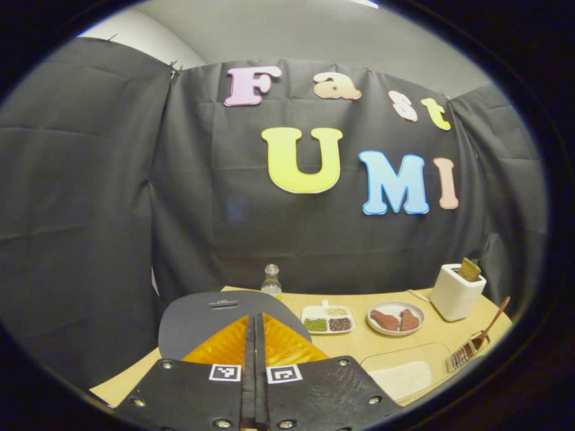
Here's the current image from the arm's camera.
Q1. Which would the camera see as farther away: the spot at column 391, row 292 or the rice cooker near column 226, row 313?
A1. The spot at column 391, row 292

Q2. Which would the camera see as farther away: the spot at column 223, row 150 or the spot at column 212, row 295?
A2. The spot at column 223, row 150

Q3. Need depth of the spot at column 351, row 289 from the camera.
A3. 0.83m

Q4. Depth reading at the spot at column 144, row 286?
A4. 0.66m

